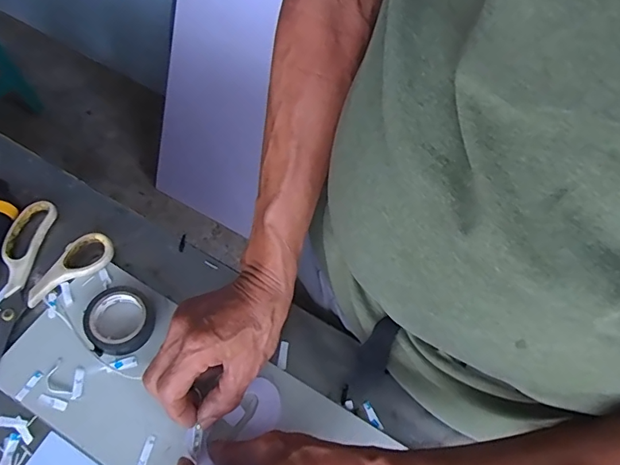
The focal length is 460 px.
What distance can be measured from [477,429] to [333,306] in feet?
0.511

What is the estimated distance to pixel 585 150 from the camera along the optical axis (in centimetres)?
21.5

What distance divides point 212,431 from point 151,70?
4.947 ft

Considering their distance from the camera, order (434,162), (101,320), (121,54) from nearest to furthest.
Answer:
(434,162), (101,320), (121,54)

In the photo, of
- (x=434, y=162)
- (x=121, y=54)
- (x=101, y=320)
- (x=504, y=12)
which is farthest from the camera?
(x=121, y=54)

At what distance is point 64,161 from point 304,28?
1273 mm

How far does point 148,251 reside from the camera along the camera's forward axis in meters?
0.456

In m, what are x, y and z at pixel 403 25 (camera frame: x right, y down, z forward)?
(0.051, -0.113, 0.257)

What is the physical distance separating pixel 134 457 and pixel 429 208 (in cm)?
30.0

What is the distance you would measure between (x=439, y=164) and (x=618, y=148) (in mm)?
74

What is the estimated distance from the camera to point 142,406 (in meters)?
0.376

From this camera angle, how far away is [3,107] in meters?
1.305

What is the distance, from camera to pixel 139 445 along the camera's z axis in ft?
1.187

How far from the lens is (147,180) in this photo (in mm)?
1395

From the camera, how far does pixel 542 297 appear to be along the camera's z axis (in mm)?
222

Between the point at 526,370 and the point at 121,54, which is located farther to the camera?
the point at 121,54

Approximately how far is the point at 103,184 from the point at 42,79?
416mm

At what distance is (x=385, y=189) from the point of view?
0.265 metres

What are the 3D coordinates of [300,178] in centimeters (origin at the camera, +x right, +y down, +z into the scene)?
(-0.8, -4.3, 36.4)

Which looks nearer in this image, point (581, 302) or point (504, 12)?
point (504, 12)

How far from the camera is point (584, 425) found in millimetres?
286

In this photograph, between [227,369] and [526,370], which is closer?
[526,370]

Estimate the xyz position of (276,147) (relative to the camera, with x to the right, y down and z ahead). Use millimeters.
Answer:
(-27, -67, 365)
